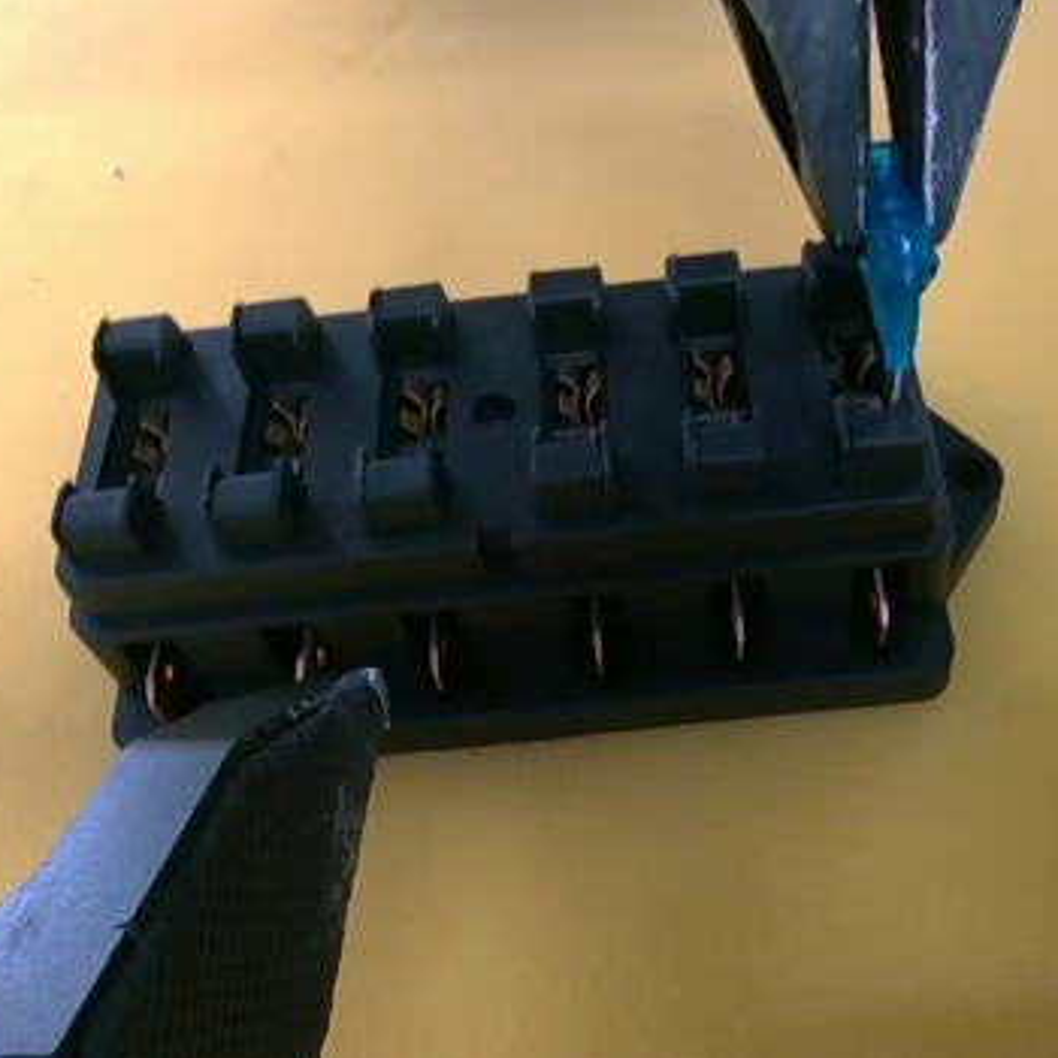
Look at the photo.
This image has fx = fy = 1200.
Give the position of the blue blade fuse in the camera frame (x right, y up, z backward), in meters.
(0.021, 0.033, -0.111)

